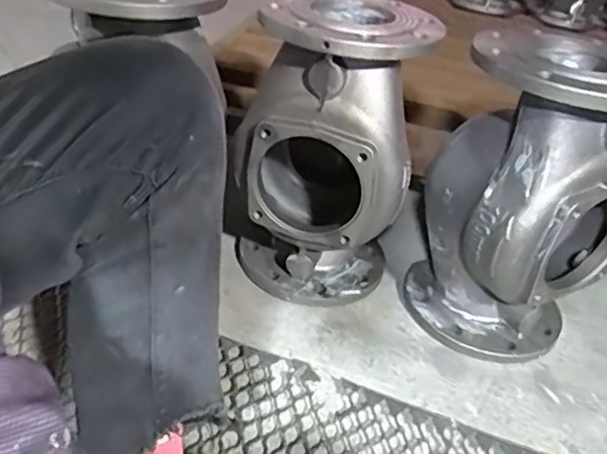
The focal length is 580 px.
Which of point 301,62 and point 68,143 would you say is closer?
point 68,143

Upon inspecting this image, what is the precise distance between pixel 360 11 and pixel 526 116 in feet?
0.788

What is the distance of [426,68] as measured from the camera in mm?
1120

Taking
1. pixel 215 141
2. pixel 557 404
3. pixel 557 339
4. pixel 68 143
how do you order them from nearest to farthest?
1. pixel 68 143
2. pixel 215 141
3. pixel 557 404
4. pixel 557 339

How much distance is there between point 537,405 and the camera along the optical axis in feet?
2.320

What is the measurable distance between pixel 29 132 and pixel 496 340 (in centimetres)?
62.9

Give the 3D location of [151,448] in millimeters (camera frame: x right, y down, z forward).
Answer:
(-113, 164, 430)

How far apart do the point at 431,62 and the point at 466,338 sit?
2.035 feet

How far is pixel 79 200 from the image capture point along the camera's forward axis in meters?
0.341

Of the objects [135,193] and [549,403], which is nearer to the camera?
[135,193]

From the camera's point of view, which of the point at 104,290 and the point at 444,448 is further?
the point at 444,448

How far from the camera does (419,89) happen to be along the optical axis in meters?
1.111

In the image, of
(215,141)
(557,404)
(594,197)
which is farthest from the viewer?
(557,404)

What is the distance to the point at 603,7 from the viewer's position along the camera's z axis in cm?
187.8

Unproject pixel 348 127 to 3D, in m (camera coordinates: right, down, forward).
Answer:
(0.052, -0.116, 0.678)

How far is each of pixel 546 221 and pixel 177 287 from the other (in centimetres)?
40.8

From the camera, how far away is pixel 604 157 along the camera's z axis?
0.602 meters

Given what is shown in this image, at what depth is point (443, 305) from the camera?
31.99 inches

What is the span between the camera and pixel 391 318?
2.633 feet

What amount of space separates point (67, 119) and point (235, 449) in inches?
15.76

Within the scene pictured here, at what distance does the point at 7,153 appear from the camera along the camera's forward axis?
333 mm

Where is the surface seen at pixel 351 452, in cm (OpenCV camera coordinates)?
(5.0, 23.8, 61.6)

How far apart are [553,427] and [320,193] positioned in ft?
1.386
